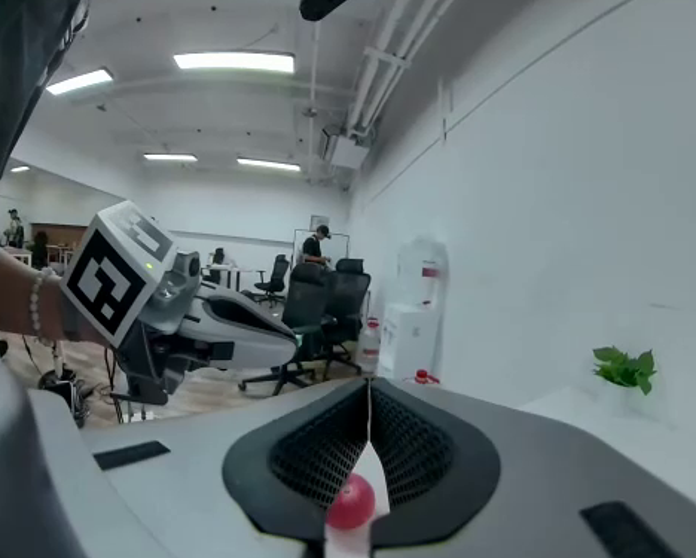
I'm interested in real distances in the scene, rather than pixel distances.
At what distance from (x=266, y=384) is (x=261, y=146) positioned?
3.910 meters

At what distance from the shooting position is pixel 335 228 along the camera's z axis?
477.6 cm

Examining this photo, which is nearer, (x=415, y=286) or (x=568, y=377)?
(x=568, y=377)

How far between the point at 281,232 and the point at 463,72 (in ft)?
13.710

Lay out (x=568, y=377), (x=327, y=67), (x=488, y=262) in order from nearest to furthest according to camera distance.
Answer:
1. (x=568, y=377)
2. (x=488, y=262)
3. (x=327, y=67)

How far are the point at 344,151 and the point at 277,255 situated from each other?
2.583 metres

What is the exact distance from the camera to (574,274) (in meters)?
0.534

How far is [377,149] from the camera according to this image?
3042 mm

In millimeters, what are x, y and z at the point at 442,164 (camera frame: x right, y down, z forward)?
(657, -817, 1387)

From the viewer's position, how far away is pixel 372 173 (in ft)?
10.379

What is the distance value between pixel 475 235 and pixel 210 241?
16.204ft

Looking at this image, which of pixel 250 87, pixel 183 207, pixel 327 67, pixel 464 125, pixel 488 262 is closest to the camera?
pixel 488 262

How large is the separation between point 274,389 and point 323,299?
83.0cm

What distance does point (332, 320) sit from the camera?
2113 mm

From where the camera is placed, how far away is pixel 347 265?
2.274m

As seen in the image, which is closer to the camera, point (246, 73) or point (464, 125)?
point (464, 125)

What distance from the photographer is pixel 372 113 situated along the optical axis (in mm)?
1969

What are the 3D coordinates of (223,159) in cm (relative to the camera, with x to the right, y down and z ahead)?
(-261.3, -238.0, 405.7)

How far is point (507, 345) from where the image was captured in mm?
812

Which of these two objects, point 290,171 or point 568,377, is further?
point 290,171

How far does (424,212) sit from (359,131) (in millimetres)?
1533

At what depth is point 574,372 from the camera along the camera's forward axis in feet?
1.632

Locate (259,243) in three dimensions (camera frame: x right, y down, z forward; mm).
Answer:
(-1858, -726, 4587)
